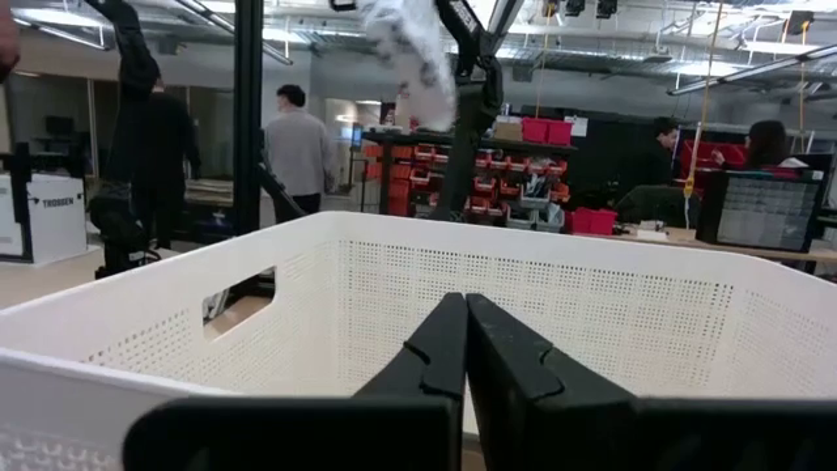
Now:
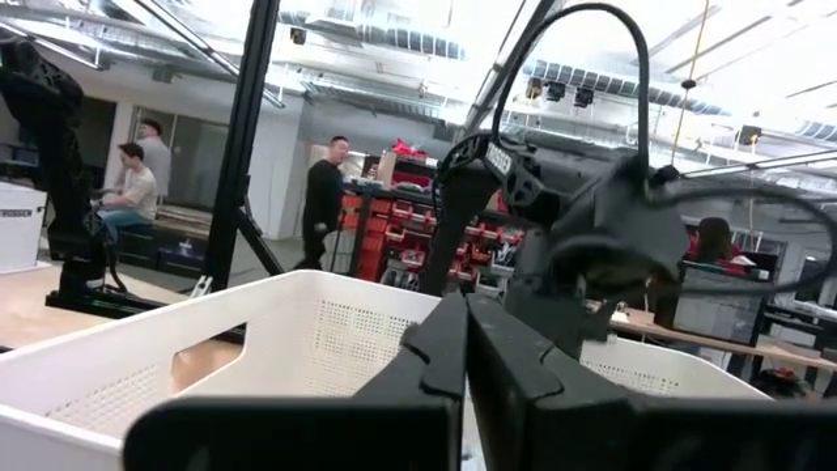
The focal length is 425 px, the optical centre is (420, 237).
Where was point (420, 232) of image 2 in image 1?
[444, 173]
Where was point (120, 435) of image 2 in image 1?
[162, 380]
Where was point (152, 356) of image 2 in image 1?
[179, 303]
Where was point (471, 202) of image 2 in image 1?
moved
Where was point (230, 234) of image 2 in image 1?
[254, 192]
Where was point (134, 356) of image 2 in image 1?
[160, 304]
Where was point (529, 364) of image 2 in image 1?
on the gripper
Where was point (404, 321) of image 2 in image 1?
[436, 252]
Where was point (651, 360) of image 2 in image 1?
[707, 265]
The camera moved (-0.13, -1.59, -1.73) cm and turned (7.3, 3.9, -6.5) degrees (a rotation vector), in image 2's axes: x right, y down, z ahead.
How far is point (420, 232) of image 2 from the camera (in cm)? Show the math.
Same point in image 1: (444, 173)
Lens distortion: small
Without the rotation = (444, 173) rotated by (-7.3, -3.9, 6.5) degrees = (419, 229)
Disparity in y = 229 - 232 = -3 px, too small to triangulate
Depth: about 247.3 cm
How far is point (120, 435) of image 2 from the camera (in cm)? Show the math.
Same point in image 1: (162, 380)
Lens distortion: small
Without the rotation = (162, 380) rotated by (-7.3, -3.9, 6.5) degrees = (87, 416)
Disparity in x = 87 - 120 = -33 px
Pixels from centre = 87 - 420 = -333 px
Depth = (focal length * move right - pixels from centre * move ahead) / disparity = (425 * (-0.13) - (-333) * (-1.73)) / (-33) = (-55.25 - 576.09) / (-33) = -631.34 / (-33) = 19.1 cm
